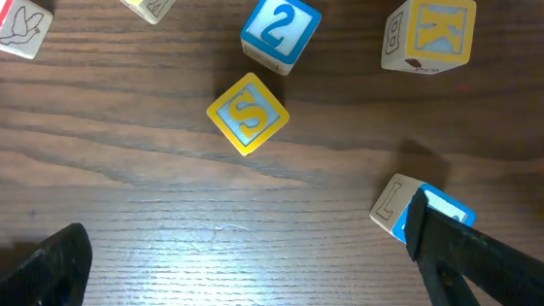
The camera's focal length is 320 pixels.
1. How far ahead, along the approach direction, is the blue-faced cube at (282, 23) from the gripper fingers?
Roughly 0.09 m
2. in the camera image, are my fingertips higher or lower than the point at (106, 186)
Lower
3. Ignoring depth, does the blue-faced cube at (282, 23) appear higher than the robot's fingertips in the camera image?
Yes
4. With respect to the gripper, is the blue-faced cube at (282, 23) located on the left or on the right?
Right
